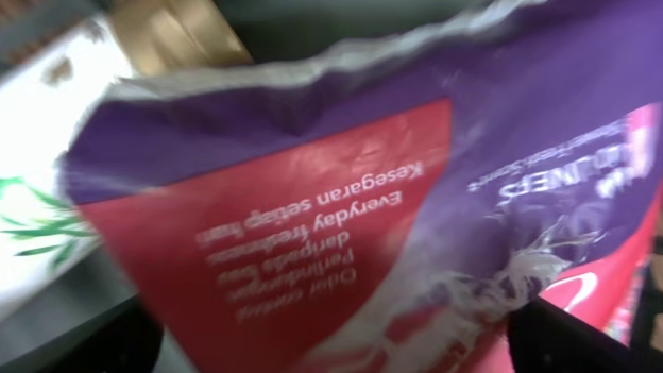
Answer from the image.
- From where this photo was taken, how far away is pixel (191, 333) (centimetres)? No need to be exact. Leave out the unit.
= 6
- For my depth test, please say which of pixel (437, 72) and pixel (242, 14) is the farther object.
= pixel (242, 14)
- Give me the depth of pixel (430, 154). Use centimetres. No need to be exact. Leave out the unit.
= 6
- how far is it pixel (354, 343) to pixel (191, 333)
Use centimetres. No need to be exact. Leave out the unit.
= 3
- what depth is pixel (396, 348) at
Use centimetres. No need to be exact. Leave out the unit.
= 7
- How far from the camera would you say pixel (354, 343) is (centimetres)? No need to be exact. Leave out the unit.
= 7
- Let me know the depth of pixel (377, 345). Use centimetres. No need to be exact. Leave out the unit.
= 7
